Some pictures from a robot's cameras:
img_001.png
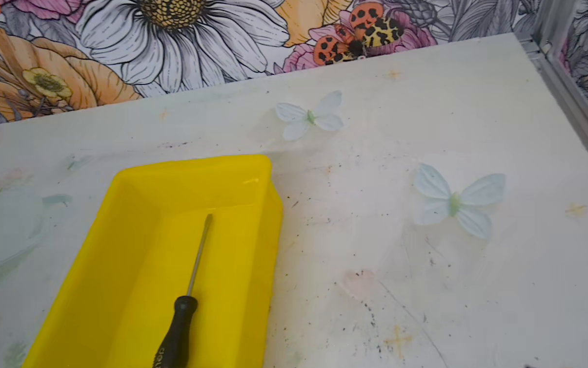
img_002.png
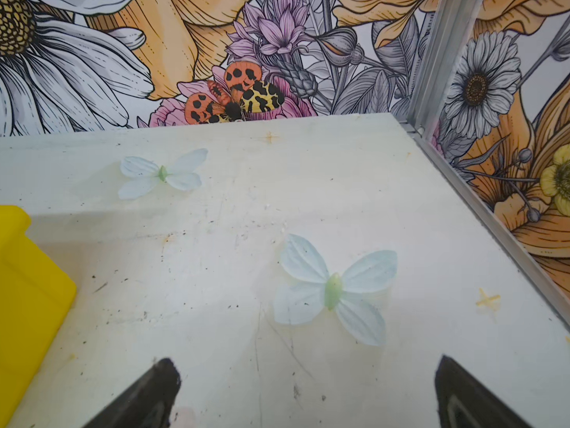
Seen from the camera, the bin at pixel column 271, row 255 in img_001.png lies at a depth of 0.343 metres.
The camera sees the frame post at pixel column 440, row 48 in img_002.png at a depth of 0.367 metres.
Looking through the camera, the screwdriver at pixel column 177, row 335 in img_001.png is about 0.330 metres away.
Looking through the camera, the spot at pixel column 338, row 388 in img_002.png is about 0.162 metres away.
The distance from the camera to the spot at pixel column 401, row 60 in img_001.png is 0.501 metres.
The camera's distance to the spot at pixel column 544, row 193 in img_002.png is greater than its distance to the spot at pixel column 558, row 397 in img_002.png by 0.109 metres.
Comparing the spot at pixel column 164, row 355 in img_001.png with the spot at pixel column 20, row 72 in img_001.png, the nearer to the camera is the spot at pixel column 164, row 355 in img_001.png.
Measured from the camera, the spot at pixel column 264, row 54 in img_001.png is 0.575 metres away.
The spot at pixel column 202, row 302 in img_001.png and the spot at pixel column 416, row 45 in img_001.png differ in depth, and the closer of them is the spot at pixel column 202, row 302 in img_001.png.
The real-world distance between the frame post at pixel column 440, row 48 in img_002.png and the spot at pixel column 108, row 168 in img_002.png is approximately 0.473 metres.
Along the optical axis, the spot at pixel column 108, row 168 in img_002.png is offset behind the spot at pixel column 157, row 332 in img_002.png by 0.143 metres.
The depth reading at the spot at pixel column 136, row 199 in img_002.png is 0.297 metres.
